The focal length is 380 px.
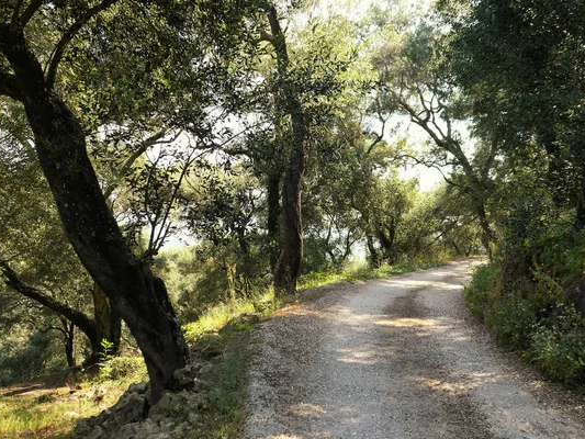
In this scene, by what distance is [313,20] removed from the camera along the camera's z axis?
11221 mm

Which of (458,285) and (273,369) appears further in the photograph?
(458,285)

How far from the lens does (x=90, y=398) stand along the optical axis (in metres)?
8.56

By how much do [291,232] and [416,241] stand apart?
19606 mm

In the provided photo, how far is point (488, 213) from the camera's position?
71.1 feet

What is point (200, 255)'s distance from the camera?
650 cm

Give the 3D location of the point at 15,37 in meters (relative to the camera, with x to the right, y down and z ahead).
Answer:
(-3.99, -2.62, 5.53)

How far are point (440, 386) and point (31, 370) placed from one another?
3810 centimetres

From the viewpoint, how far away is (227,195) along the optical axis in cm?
564

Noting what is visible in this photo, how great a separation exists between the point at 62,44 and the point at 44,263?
33.3 feet

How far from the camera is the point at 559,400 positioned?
5.02m

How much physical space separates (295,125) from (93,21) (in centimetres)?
382

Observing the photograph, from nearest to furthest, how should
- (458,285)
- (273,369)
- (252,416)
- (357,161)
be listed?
(252,416)
(273,369)
(458,285)
(357,161)

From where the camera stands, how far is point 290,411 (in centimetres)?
519

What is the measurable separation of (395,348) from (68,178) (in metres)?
6.63

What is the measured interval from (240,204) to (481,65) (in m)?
8.46

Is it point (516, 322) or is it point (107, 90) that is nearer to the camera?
point (107, 90)

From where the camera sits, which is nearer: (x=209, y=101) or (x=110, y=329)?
(x=209, y=101)

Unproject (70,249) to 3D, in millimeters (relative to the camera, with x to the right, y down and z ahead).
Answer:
(-7880, 1073, 13580)

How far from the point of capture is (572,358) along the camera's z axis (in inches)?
209

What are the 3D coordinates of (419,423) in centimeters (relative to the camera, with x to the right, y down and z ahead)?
(164, 262, 479)

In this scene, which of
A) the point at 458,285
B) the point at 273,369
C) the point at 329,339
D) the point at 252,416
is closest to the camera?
the point at 252,416

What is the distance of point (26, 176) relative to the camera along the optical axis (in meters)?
10.1
